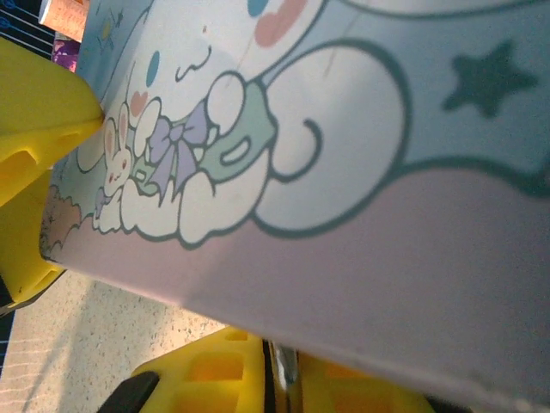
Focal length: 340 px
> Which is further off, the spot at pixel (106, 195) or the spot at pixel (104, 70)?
spot at pixel (104, 70)
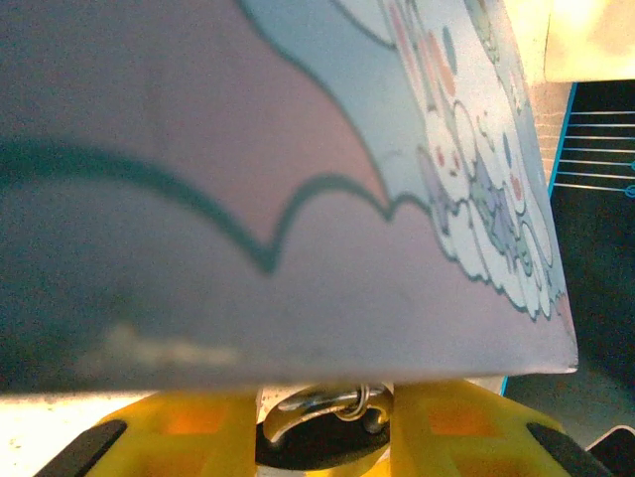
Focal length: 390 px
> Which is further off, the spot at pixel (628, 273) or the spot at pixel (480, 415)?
spot at pixel (628, 273)
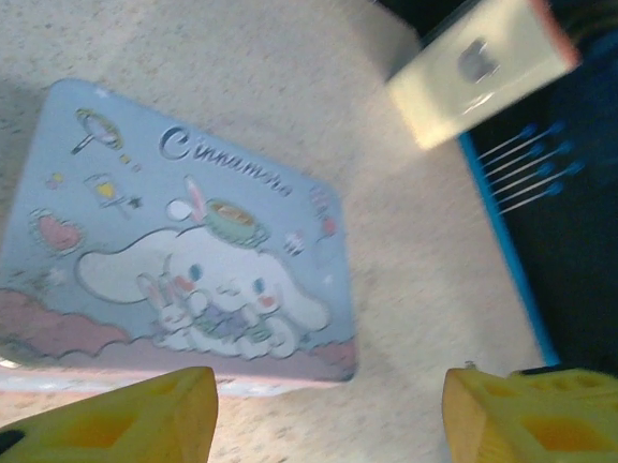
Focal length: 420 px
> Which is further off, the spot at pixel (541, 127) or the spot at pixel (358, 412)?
spot at pixel (541, 127)
